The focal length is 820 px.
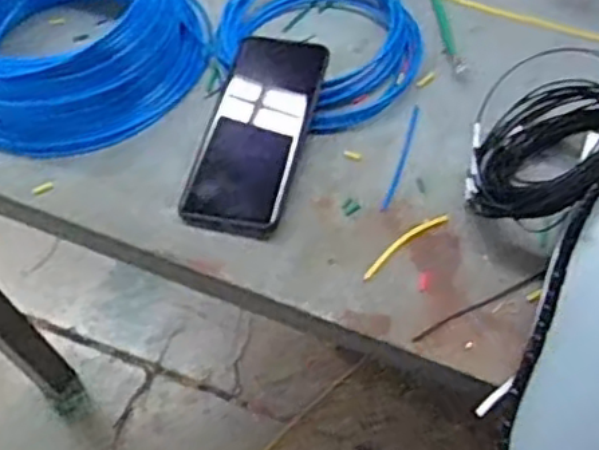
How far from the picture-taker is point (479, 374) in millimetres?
531

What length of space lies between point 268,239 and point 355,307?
3.27 inches

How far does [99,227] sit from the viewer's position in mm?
640

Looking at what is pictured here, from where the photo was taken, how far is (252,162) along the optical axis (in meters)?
0.627

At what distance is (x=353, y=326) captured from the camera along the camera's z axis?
560mm

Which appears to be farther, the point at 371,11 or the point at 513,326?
the point at 371,11

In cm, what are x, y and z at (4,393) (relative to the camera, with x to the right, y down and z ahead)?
(-39.6, 22.8, 124.7)

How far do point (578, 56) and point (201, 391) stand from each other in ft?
2.566

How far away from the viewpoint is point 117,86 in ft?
2.316

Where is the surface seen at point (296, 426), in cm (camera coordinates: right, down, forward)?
(0.1, 27.5, 116.8)

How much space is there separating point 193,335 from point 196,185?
67.4 cm

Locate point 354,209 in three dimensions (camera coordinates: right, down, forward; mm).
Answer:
(41, -12, 609)

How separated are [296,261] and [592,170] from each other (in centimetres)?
21.7

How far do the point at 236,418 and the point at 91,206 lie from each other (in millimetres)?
614

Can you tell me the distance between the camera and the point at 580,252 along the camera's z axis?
1.745 feet

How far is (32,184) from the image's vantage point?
0.663 m

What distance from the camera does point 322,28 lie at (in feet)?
2.357

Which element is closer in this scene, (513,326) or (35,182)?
(513,326)

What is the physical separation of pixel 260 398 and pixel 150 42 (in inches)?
24.94

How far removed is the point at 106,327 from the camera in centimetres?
128.2
